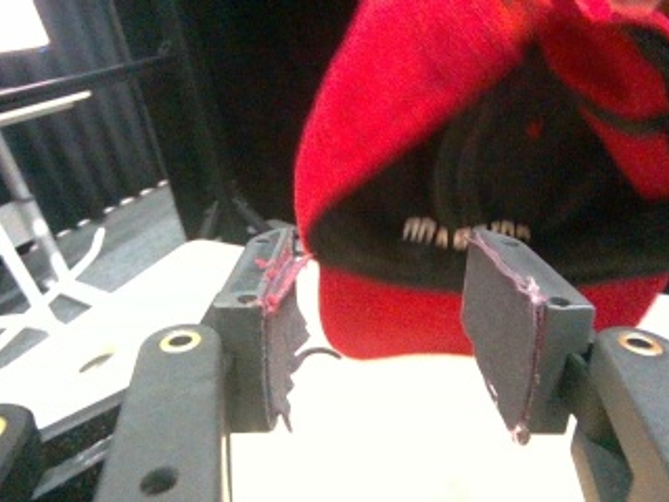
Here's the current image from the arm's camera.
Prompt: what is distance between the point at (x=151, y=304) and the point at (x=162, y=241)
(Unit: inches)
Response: 63.3 inches

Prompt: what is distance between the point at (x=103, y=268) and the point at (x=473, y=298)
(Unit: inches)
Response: 81.4 inches

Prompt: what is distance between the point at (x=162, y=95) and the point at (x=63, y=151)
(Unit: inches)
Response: 40.5 inches

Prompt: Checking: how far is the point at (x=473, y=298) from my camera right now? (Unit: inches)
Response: 4.0 inches

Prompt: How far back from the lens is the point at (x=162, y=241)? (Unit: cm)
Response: 207.6 centimetres

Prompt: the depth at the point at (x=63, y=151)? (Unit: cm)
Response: 212.7 centimetres

